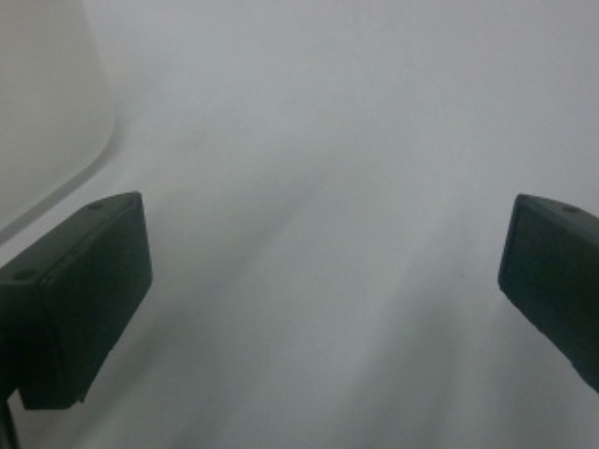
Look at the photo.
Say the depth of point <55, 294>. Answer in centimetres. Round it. 6 centimetres.
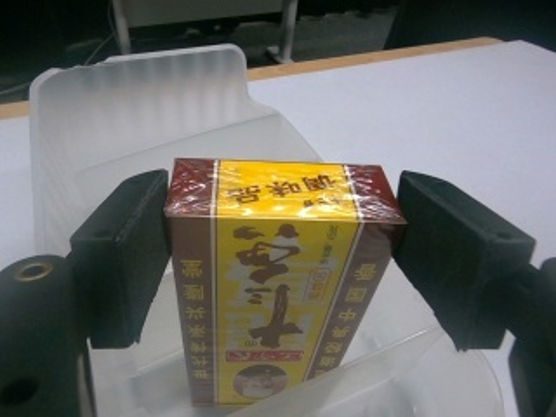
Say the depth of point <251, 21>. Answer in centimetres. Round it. 203 centimetres.
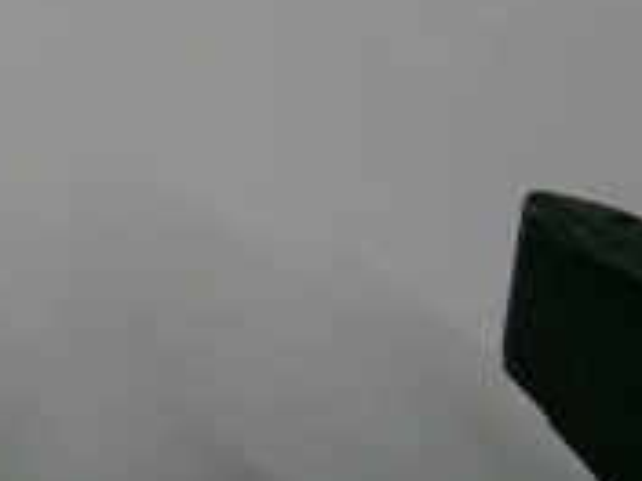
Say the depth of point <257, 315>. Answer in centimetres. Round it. 16 centimetres.
